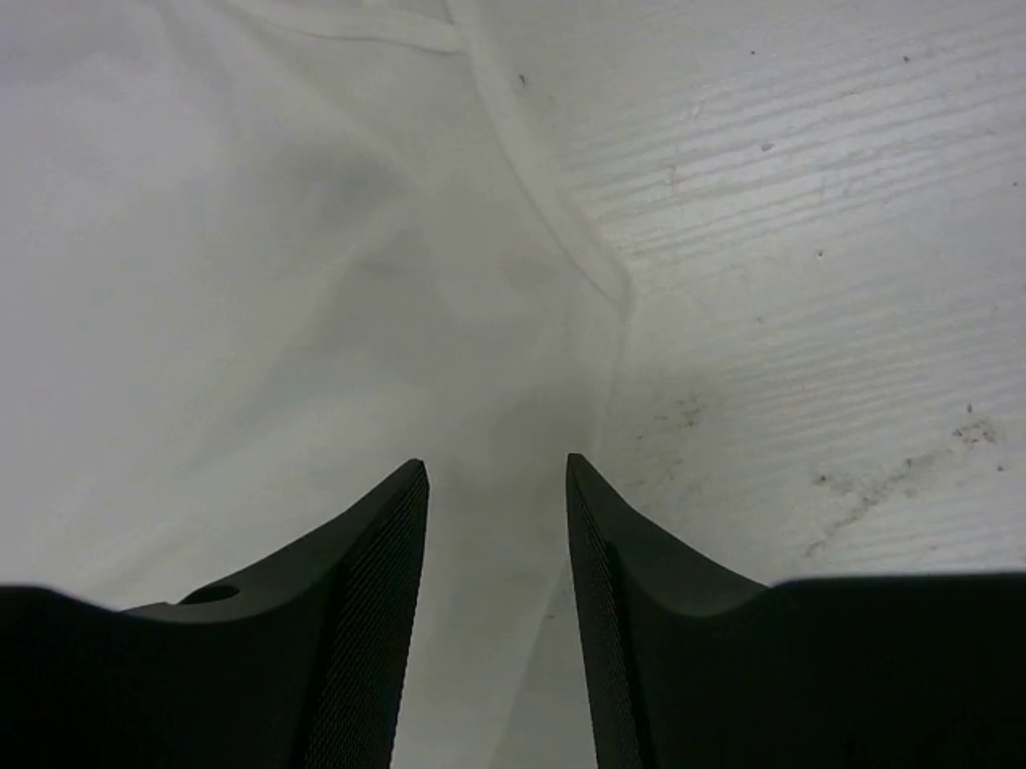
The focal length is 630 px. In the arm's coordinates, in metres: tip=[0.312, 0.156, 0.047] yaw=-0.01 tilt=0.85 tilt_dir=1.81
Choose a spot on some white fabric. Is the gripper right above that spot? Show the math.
White fabric: at (286, 279)
Going straight down, the gripper lands at: (523, 454)
Error right in the image ≈ -0.070 m
Error up in the image ≈ 0.051 m
Image right, in the arm's axes = (cos(yaw), sin(yaw)) = (cos(-0.01), sin(-0.01)) = (1.000, -0.010)
Image up, in the arm's axes = (-sin(yaw), cos(yaw)) = (0.010, 1.000)
Move = error right × image right + error up × image up = -0.070 × (1.000, -0.010) + 0.051 × (0.010, 1.000) = (-0.069, 0.052) m
Goal = tip + move = (0.312, 0.156) + (-0.069, 0.052) = (0.243, 0.208) m
Length of the move = √((-0.069)² + 0.052²) = 0.086 m
Lined up (within 0.02 m)? 0.086 ≥ 0.02, so no
